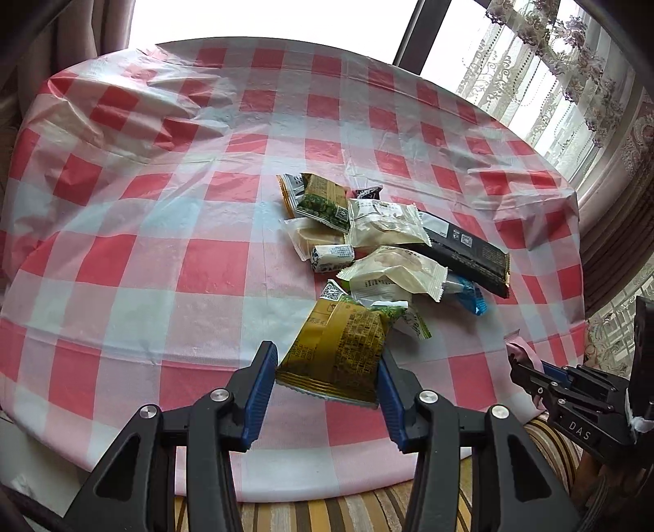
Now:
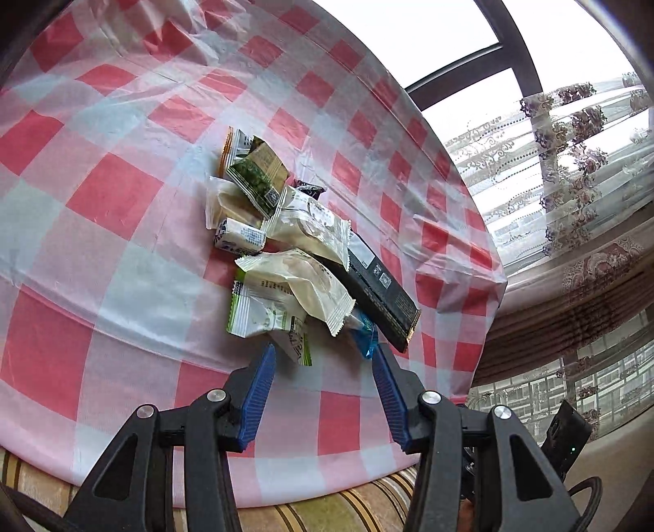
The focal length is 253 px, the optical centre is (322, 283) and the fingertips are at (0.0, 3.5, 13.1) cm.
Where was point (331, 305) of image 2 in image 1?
[428, 279]
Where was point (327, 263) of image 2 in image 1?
[411, 246]
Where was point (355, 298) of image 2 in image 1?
[447, 266]
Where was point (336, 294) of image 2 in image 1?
[429, 268]
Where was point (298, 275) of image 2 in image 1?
[391, 265]
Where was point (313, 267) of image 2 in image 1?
[401, 254]
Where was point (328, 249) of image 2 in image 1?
[407, 235]
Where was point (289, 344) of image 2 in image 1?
[406, 325]
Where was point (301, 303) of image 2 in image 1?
[403, 287]
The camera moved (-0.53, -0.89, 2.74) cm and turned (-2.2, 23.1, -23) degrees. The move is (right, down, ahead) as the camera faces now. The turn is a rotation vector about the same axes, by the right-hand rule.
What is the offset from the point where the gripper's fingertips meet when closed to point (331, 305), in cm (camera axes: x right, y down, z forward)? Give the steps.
Match in image 1: (428, 279)
Lens distortion: too large to triangulate
Depth by eye: about 17.0 cm
Right of the camera = (x - centre x) * depth / focal length = (331 - 322) * 17.0 / 253 = 0.6 cm
Down from the camera = (y - centre y) * depth / focal length = (305 - 283) * 17.0 / 253 = 1.5 cm
From the fingertips = (right, down, depth) - fingertips = (0.6, 1.5, 17.0) - (0.0, 3.5, 13.1) = (0.6, -2.0, 3.9) cm
Is that point where the fingertips would close? no
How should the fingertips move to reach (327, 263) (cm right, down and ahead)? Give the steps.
Match in image 1: (411, 246)
Lens distortion: too large to triangulate
Depth by eye: about 21.4 cm
Right of the camera = (x - centre x) * depth / focal length = (327 - 322) * 21.4 / 253 = 0.4 cm
Down from the camera = (y - centre y) * depth / focal length = (263 - 283) * 21.4 / 253 = -1.7 cm
From the fingertips = (right, down, depth) - fingertips = (0.4, -1.7, 21.4) - (0.0, 3.5, 13.1) = (0.4, -5.2, 8.3) cm
Is that point where the fingertips would close? no
